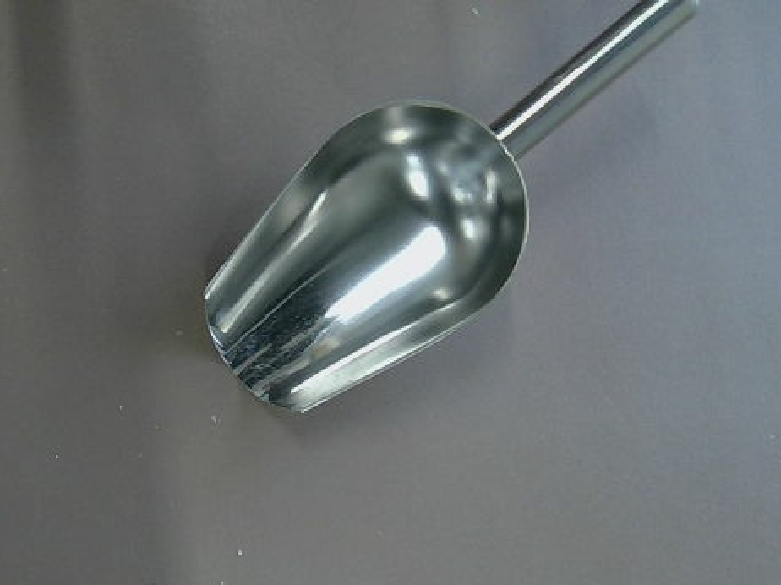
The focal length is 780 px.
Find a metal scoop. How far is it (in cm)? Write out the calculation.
Location: (396, 235)
Endpoints: (386, 107), (523, 244)
Size in pixels = sqrt((523 - 386)**2 + (244 - 107)**2) = 194 px
Physical size ~ 8.1 cm
Depth = focal length * physical size / size in pixels = 780 * 8.1 / 194 = 32.6 cm
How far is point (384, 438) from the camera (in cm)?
36.2
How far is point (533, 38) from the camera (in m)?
0.36
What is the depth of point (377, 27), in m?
0.36
